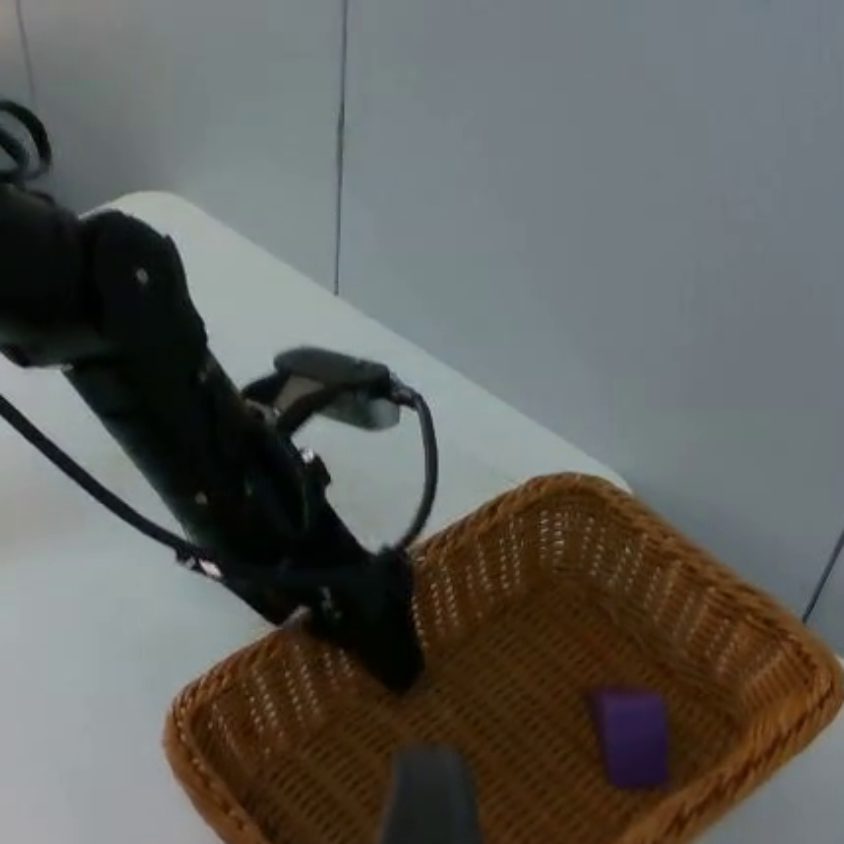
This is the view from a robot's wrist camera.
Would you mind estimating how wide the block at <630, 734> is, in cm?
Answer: about 3.6 cm
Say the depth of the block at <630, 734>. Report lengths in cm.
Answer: about 61.5 cm
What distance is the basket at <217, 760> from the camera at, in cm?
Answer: about 58.6 cm
